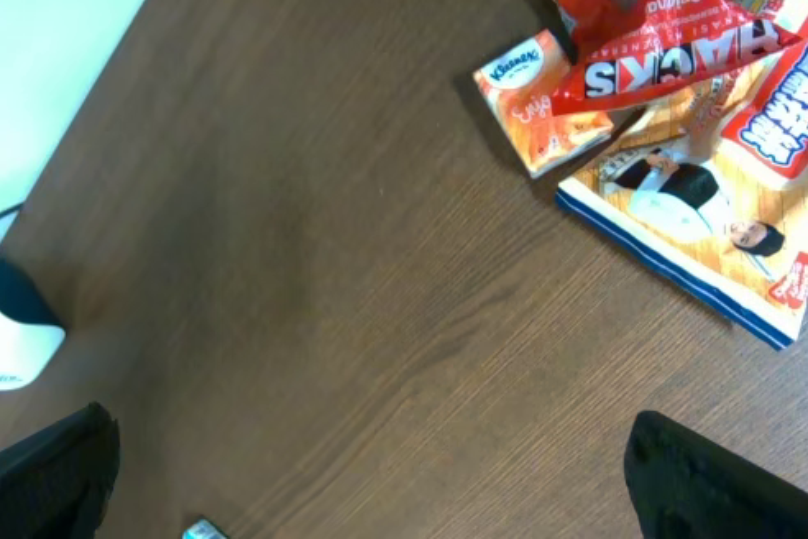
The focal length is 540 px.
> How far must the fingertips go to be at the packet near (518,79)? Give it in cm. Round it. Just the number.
28
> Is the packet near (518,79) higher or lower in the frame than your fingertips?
higher
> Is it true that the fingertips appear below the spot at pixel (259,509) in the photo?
no
